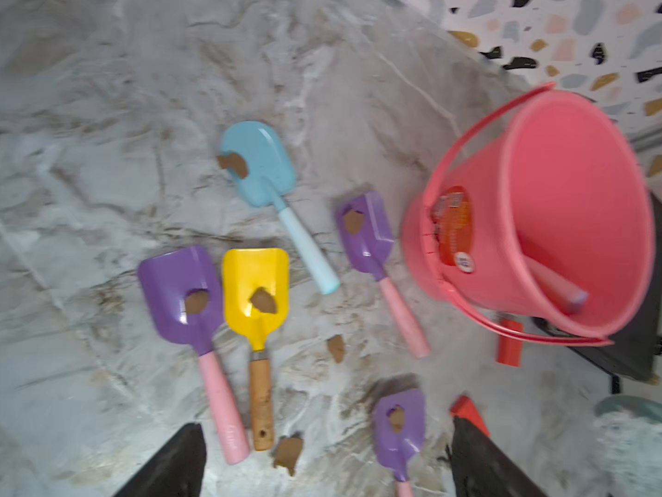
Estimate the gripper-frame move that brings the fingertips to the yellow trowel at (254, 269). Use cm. 7.8 cm to the left, 7.2 cm down, 23.0 cm forward
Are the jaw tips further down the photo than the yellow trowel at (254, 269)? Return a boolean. true
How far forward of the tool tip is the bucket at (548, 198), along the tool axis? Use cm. 31.1 cm
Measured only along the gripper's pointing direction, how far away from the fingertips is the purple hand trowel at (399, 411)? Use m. 0.196 m
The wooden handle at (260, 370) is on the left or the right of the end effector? left
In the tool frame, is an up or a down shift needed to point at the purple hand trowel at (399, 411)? down
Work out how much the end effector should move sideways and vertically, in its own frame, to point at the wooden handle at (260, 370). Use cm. 6.9 cm to the left, 15.1 cm down
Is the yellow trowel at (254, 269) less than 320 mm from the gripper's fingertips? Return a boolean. true
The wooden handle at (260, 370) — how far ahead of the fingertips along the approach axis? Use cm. 17.6 cm
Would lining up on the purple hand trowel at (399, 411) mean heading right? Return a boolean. true
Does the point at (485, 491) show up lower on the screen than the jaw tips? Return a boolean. true
